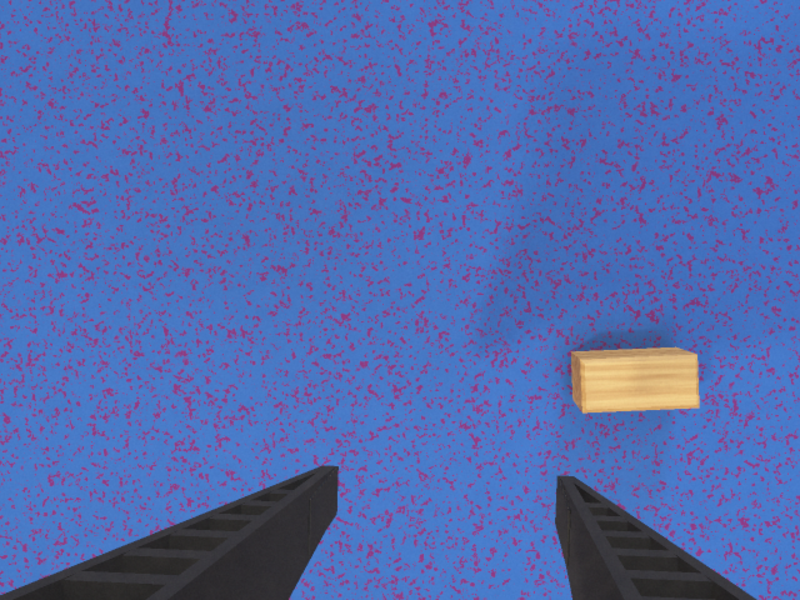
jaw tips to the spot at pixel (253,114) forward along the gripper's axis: 10 cm
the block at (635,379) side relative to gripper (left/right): right
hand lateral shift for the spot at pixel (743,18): right: 12 cm
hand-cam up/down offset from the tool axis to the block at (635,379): up: 2 cm
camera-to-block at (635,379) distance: 23 cm
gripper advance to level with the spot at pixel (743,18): 11 cm
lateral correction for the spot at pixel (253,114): left
